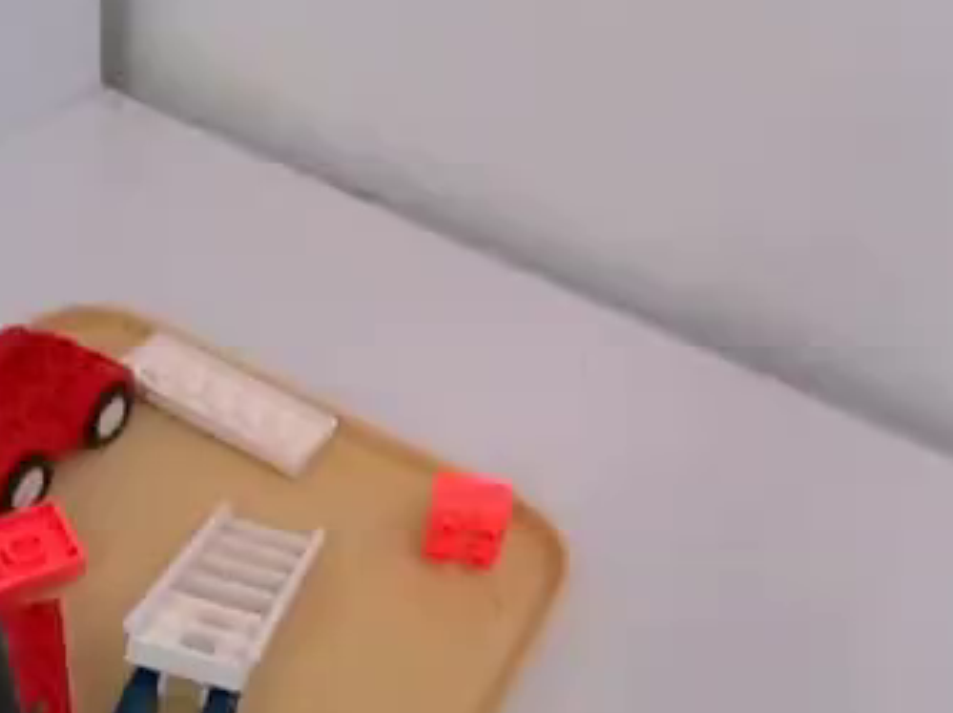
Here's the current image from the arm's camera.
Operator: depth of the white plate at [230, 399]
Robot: Around 49.0 cm
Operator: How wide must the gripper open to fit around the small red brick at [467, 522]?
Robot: Around 3.3 cm
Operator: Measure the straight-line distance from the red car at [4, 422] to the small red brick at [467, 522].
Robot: Around 18.3 cm
